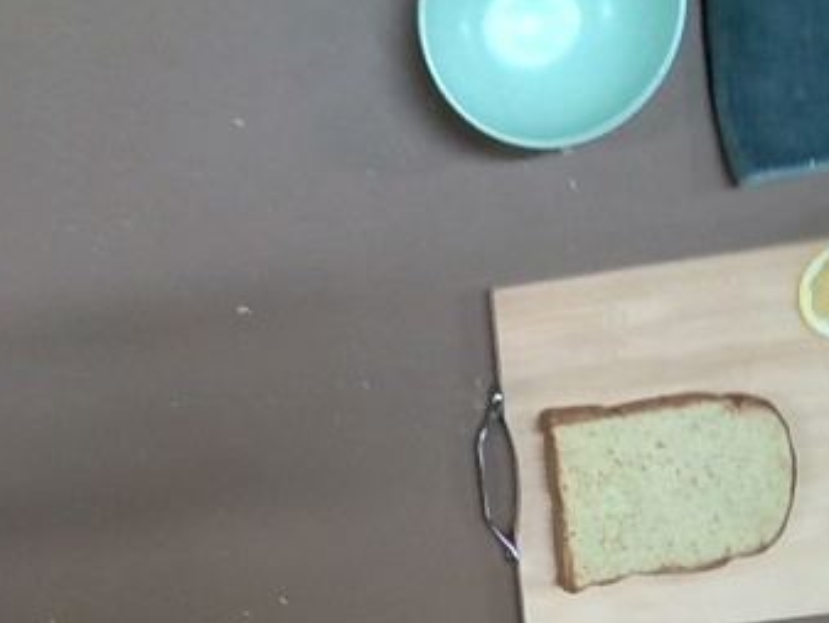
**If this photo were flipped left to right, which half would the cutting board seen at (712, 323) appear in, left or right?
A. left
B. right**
A

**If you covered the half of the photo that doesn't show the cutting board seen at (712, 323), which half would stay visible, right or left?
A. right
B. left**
A

